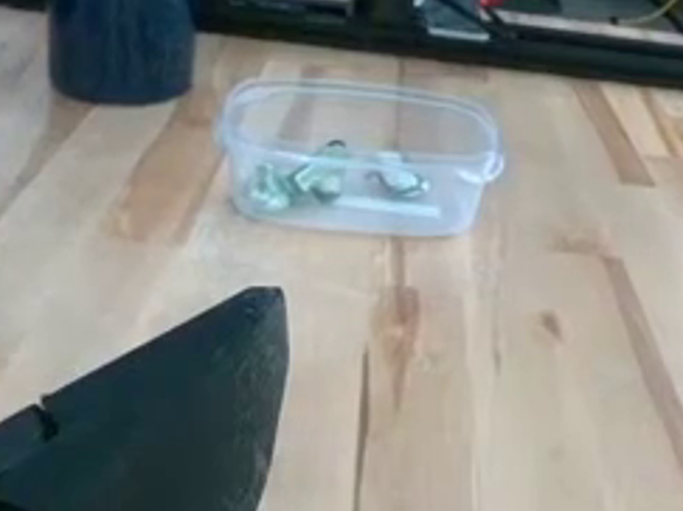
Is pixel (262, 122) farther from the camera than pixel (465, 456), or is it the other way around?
Pixel (262, 122), I'd say.
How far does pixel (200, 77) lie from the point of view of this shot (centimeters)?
About 64.3 cm from the camera.
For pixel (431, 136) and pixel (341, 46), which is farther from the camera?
Pixel (341, 46) sits farther back.
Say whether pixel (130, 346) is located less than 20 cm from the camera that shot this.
No.
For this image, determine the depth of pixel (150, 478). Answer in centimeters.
Estimated at 7.7 cm.
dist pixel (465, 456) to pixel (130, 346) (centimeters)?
About 13.9 cm apart.
